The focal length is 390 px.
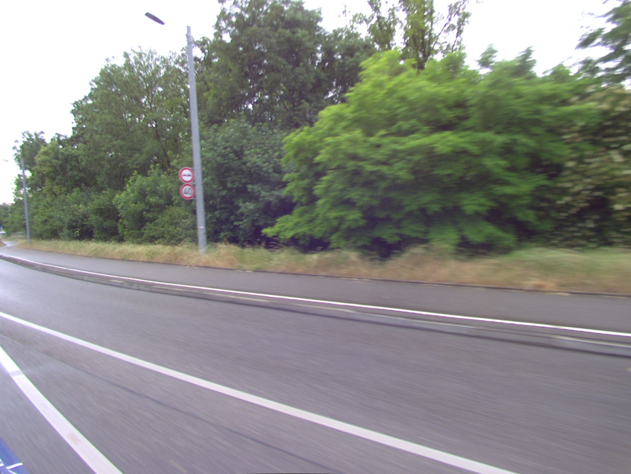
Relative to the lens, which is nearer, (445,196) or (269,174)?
(445,196)

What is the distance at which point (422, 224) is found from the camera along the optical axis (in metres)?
11.2

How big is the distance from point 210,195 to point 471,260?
39.4 feet

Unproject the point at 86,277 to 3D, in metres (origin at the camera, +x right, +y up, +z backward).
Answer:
(-8.01, -1.39, -13.32)

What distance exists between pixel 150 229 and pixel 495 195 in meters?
19.1

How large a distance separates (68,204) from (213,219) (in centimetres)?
2764

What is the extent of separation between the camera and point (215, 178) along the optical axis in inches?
676

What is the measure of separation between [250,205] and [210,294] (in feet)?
23.6

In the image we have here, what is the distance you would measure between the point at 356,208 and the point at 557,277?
4.93 m

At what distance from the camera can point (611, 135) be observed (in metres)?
11.8

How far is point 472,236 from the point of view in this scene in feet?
34.3

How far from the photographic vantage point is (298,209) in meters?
14.1

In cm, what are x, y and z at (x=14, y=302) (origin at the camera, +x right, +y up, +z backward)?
(-727, -154, -911)

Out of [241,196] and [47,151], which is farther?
[47,151]

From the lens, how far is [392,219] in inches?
525

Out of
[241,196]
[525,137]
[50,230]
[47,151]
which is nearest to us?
[525,137]

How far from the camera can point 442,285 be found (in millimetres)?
8908

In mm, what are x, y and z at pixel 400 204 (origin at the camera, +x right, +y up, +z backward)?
(2394, 893, -11247)

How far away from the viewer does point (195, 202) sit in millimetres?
17733

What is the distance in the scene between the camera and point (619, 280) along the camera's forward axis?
7545 mm

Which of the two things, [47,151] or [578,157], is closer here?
[578,157]

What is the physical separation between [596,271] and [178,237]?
17755mm

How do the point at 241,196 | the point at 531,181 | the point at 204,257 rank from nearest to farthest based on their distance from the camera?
the point at 531,181 < the point at 204,257 < the point at 241,196
